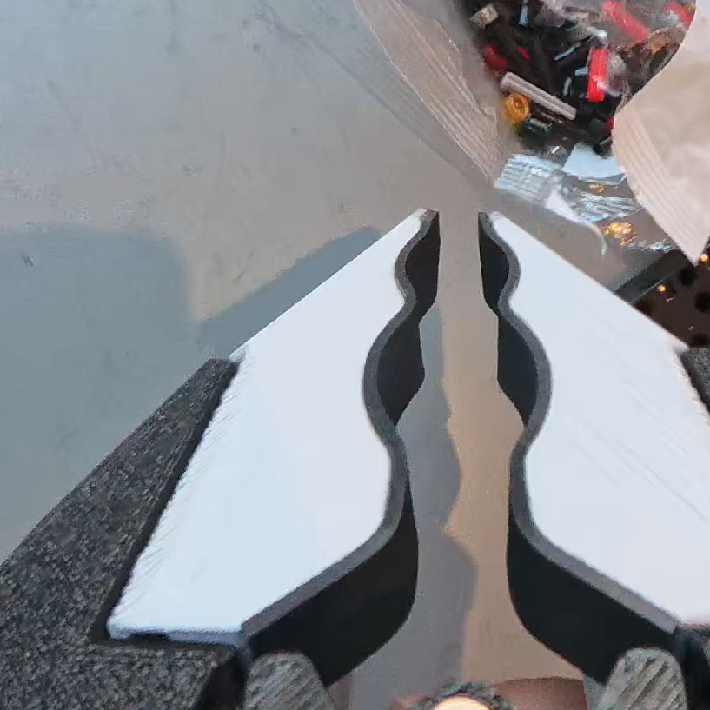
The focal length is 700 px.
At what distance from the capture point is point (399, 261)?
0.12 metres

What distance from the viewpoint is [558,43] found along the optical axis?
18.6cm

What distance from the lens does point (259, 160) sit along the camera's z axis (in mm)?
182

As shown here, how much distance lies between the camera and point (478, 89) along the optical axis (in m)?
0.19

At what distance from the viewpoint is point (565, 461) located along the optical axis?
7.9 cm

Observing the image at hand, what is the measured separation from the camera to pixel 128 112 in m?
0.18

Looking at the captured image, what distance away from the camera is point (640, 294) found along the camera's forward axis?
0.563 ft

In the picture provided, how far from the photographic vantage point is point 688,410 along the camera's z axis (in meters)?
0.08

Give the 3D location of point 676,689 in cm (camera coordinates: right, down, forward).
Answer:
(2.7, 2.7, 5.7)

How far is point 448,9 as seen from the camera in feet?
0.62

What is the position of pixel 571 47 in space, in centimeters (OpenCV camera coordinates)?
(6.3, -8.9, 18.6)
